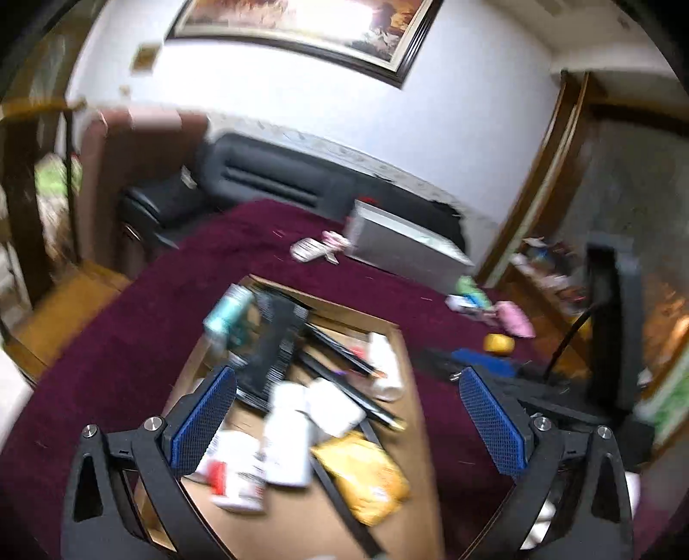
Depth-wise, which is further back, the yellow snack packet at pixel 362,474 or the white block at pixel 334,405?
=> white block
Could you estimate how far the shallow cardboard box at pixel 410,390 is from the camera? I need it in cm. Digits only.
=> 26.1
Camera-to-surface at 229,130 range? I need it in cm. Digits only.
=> 144.1
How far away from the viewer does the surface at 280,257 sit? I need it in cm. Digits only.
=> 45.7
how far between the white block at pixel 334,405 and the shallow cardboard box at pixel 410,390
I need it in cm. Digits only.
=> 8.9
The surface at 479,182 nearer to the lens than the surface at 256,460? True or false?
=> false
